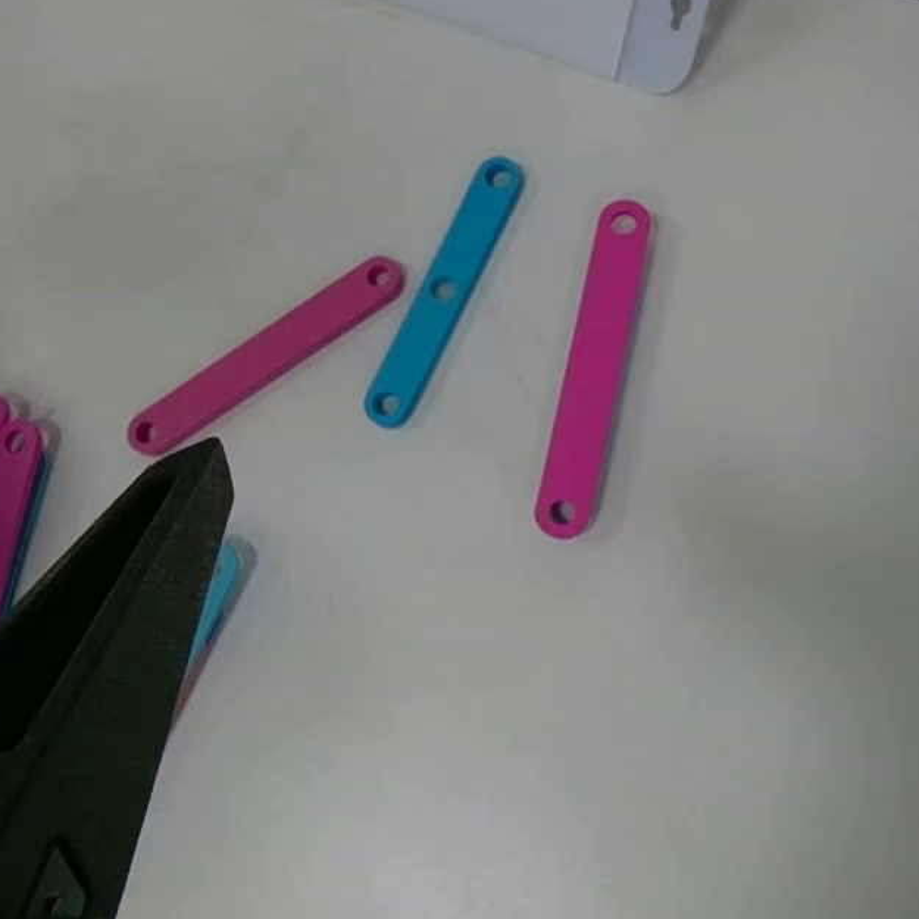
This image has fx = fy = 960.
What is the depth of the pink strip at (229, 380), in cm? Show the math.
True size: about 13.1 cm
Edge pixels: (133, 445), (399, 266)
Size in the image = sqrt((399 - 133)^2 + (445 - 266)^2) = 321 px
Distance from the camera = focal length * true size / size in the image = 960 * 13.1 / 321 = 39.2 cm
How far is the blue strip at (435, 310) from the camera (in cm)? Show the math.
True size: about 12.0 cm
Edge pixels: (379, 425), (509, 161)
Size in the image = sqrt((509 - 379)^2 + (425 - 161)^2) = 294 px
Distance from the camera = focal length * true size / size in the image = 960 * 12.0 / 294 = 39.2 cm
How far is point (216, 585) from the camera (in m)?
0.35
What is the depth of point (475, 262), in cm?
37.8
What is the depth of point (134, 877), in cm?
35.4
